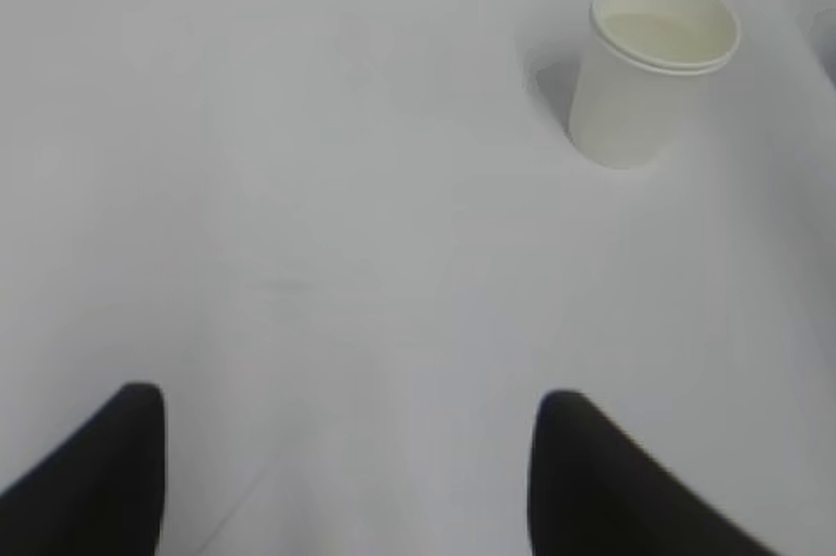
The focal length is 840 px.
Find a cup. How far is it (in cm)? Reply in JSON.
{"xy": [663, 31], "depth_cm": 43.4}
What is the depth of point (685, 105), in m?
0.414
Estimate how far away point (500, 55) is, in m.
0.514
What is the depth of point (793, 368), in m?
0.382
